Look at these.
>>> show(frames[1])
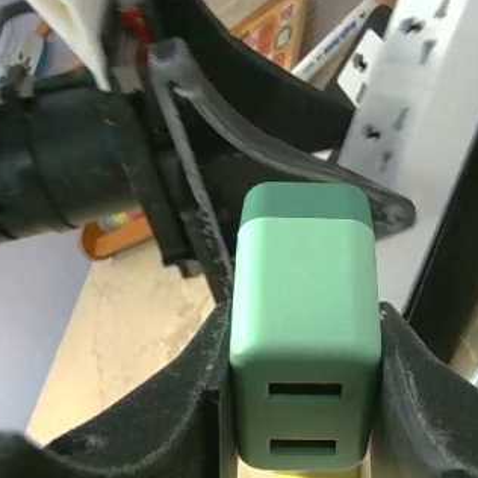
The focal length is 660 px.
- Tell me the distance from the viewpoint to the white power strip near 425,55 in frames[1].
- 277 millimeters.
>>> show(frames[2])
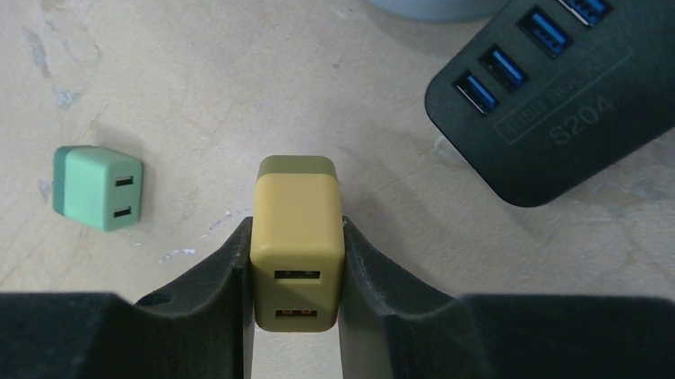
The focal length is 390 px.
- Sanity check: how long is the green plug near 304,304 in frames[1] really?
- 56 millimeters.
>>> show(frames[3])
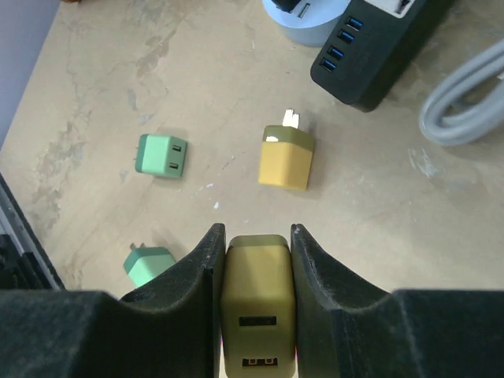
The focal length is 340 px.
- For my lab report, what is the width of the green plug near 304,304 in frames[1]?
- 25 millimeters.
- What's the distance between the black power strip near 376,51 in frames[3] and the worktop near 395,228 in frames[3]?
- 120 millimeters.
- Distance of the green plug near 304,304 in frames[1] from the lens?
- 114 millimeters.
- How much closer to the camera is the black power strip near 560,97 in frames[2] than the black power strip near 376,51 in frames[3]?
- 123 millimeters.
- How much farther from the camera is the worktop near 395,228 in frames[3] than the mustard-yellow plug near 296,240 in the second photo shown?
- 127 millimeters.
